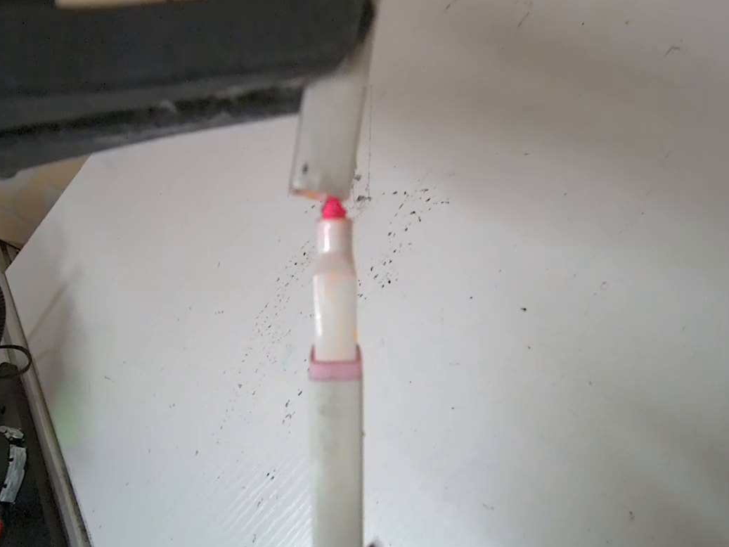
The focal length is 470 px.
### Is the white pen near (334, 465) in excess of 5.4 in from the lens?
no

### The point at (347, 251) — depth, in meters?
0.079 m

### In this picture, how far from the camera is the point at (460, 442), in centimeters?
20.0 cm

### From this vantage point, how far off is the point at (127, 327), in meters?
0.345 m

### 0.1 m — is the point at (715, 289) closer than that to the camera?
no

